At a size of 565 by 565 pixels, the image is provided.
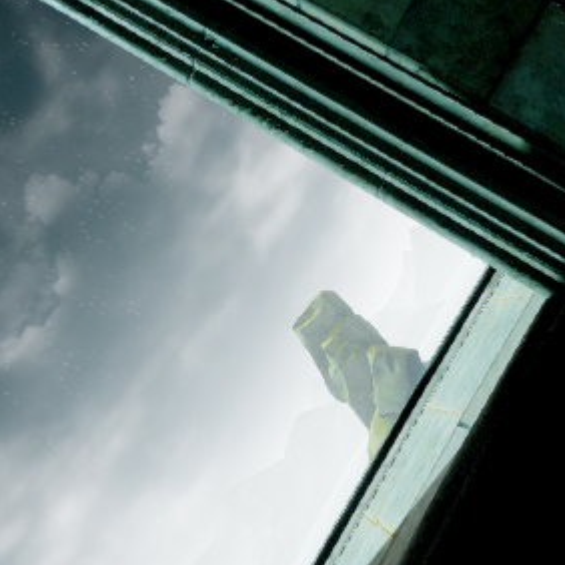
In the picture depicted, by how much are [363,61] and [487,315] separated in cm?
289

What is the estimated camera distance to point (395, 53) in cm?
221

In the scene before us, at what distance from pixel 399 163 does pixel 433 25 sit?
1.99ft

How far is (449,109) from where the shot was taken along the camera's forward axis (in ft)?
7.54

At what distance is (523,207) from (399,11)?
896mm

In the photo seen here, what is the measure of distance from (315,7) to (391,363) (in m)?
68.1

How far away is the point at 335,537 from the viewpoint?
583 centimetres

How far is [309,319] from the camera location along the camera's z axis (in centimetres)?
7676

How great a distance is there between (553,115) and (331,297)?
74049 mm

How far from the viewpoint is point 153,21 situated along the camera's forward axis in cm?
285

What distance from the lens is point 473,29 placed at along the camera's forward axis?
211 cm

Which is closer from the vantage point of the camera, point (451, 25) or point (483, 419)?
point (451, 25)

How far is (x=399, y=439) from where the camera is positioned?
5709 mm

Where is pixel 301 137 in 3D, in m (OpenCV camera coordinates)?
(0.10, -0.64, 2.76)

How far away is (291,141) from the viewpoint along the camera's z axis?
2790 millimetres

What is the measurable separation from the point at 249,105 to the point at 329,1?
27.1 inches

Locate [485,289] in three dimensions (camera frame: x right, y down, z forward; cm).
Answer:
(197, 5, 598)

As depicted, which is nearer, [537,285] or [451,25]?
[451,25]

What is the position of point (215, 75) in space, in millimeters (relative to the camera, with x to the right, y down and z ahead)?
(-279, -919, 2817)

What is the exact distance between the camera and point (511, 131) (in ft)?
7.13

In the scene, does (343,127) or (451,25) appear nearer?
(451,25)
